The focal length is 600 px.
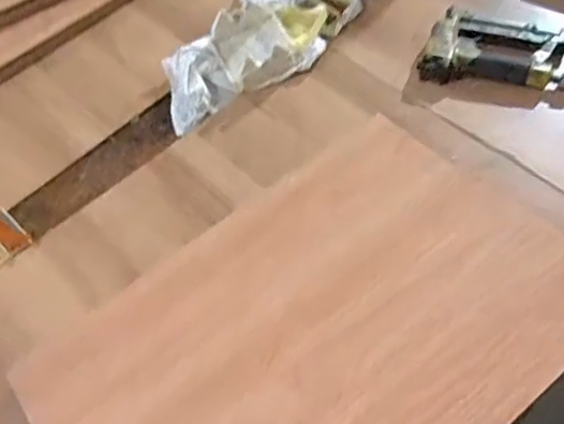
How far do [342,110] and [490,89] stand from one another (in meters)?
0.202

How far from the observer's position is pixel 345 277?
678 mm

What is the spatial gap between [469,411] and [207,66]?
574 millimetres

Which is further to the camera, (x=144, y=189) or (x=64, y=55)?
(x=64, y=55)

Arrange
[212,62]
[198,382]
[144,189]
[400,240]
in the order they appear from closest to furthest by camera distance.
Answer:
[198,382]
[400,240]
[144,189]
[212,62]

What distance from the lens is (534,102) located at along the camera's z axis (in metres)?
0.842

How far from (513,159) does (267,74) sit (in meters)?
0.347

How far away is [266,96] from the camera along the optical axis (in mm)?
873

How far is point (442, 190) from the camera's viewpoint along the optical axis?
75.4 cm

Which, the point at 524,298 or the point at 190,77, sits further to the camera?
the point at 190,77

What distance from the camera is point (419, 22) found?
990 millimetres

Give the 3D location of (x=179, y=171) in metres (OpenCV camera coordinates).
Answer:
(-0.140, -0.055, 0.810)

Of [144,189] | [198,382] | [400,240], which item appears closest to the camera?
[198,382]

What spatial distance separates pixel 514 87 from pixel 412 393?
0.463 m

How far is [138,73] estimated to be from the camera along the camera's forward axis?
3.006 feet

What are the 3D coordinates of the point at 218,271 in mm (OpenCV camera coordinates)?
(-72, 66, 663)

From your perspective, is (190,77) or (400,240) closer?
(400,240)

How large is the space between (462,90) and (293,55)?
24.1cm

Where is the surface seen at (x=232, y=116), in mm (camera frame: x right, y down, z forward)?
(-73, -137, 866)

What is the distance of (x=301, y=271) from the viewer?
675mm

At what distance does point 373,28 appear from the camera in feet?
3.254

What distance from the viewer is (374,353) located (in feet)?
2.061

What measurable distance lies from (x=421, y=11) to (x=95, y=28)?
528 mm
